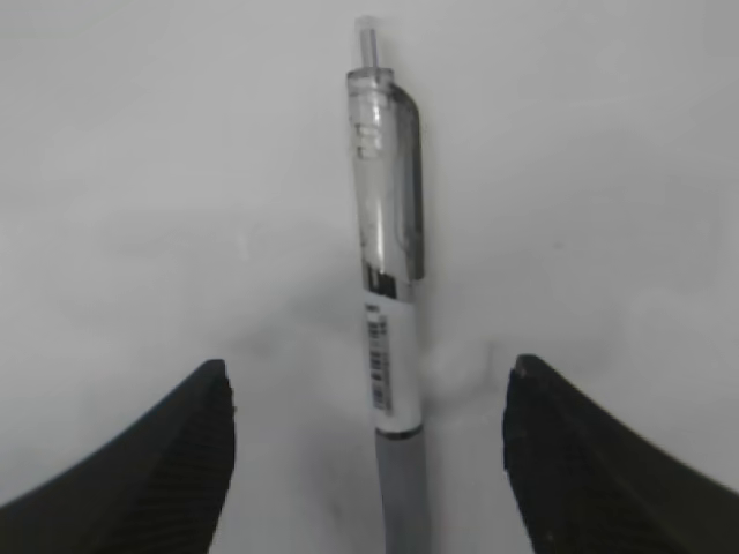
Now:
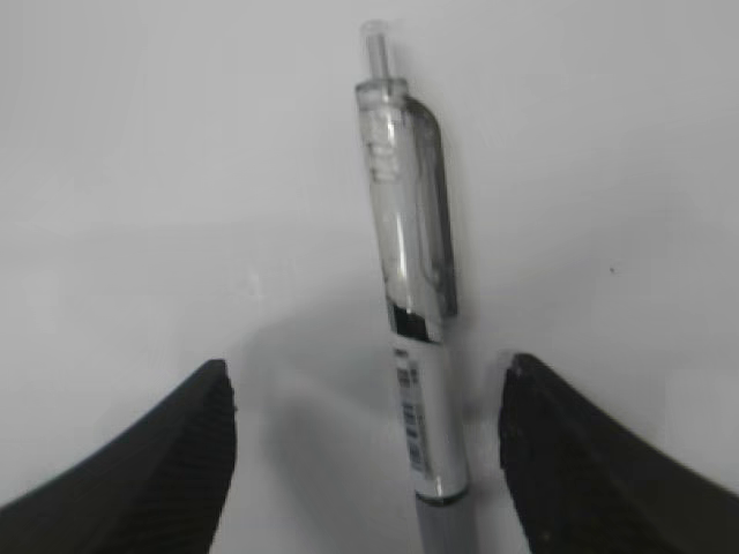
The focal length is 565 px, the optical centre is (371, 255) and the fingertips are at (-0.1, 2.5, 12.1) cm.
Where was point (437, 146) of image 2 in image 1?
[415, 129]
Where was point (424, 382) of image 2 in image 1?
[391, 334]
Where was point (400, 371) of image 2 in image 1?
[370, 323]
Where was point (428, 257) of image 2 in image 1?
[402, 226]
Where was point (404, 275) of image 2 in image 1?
[380, 240]
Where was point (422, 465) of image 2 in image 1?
[383, 404]
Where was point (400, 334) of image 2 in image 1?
[372, 291]
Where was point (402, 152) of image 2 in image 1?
[385, 134]
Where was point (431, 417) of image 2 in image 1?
[395, 363]
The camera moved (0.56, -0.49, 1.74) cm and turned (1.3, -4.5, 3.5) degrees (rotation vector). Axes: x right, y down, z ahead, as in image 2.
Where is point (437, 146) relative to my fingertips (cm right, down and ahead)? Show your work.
Same point in image 1: (415, 129)
Lens distortion: small
With the camera's turn undone = (415, 129) rotated by (-1.3, 4.5, -3.5) degrees = (452, 138)
Disparity in x = 452 - 437 = 15 px
Pixels from centre = 452 - 371 = 81 px
Depth = (focal length * move right - pixels from centre * move ahead) / disparity = (565 * 0.56 - 81 * 1.74) / 15 = (316.4 - 140.94) / 15 = 175.46 / 15 = 11.7 cm
Right of the camera = (x - centre x) * depth / focal length = (437 - 371) * 11.7 / 565 = 1.4 cm
Down from the camera = (y - centre y) * depth / focal length = (146 - 255) * 11.7 / 565 = -2.3 cm
Offset = (right, down, depth) - fingertips = (1.4, -2.3, 11.7) - (-0.1, 2.5, 12.1) = (1.5, -4.8, -0.4) cm
Would closing now pinch that exact spot? no
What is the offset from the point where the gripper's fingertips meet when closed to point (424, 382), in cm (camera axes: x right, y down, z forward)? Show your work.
Same point in image 1: (391, 334)
Lens distortion: small
With the camera's turn undone = (391, 334) rotated by (-1.3, 4.5, -3.5) degrees = (441, 345)
Disparity in y = 345 - 382 = -37 px
Pixels from centre = 345 - 255 = 90 px
Depth = (focal length * move down - pixels from centre * move ahead) / disparity = (565 * (-0.49) - 90 * 1.74) / (-37) = (-276.85 - 156.6) / (-37) = -433.45 / (-37) = 11.7 cm
Right of the camera = (x - centre x) * depth / focal length = (424 - 371) * 11.7 / 565 = 1.1 cm
Down from the camera = (y - centre y) * depth / focal length = (382 - 255) * 11.7 / 565 = 2.6 cm
Offset = (right, down, depth) - fingertips = (1.1, 2.6, 11.7) - (-0.1, 2.5, 12.1) = (1.2, 0.1, -0.4) cm
Would closing now pinch that exact spot? yes
